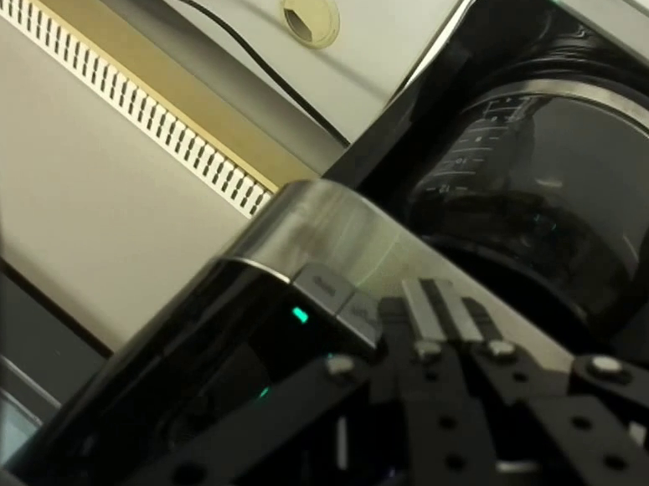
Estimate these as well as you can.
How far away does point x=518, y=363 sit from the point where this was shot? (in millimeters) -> Point x=518, y=363 sits about 125 millimeters away.
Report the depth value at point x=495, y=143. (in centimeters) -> 28.0 centimeters.
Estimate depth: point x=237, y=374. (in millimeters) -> Looks like 167 millimeters.
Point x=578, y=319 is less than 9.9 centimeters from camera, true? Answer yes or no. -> no
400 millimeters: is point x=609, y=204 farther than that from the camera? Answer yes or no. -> no
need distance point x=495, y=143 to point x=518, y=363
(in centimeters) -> Roughly 17.5 centimeters.
